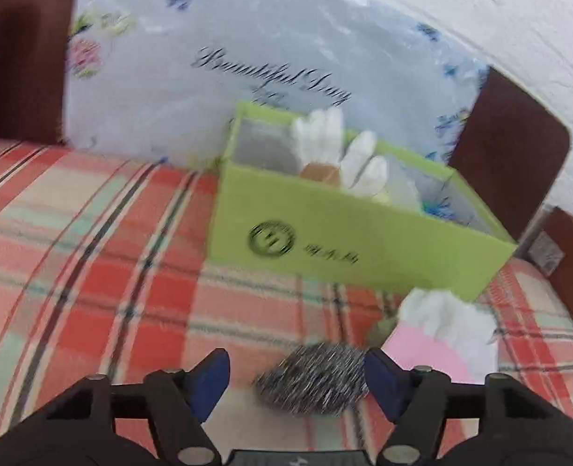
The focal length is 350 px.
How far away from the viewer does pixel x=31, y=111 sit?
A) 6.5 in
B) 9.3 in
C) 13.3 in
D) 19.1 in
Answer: C
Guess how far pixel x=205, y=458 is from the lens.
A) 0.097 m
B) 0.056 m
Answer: B
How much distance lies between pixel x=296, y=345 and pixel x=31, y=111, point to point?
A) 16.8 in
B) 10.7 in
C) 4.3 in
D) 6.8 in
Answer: A
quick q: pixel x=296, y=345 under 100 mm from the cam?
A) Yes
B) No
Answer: B
